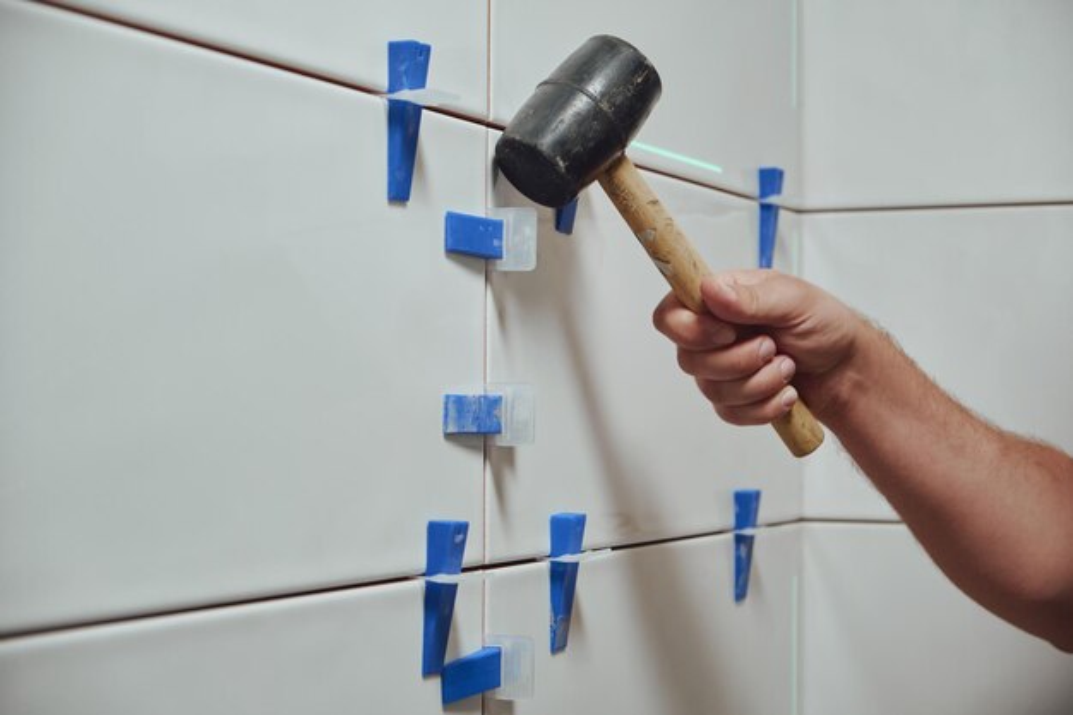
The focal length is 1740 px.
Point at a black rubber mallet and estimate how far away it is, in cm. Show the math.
Pixel: (595, 151)
Endpoints: (551, 76), (808, 453)
Span in pixels = √((808 − 551)² + (453 − 76)²) = 456 px
Real span ≈ 29.0 cm
Distance = focal length × real span ÷ span in pixels = 1740 × 29.0 ÷ 456 = 110.7 cm
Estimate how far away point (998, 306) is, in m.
1.51
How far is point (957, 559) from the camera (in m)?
1.28
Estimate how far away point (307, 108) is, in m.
1.05
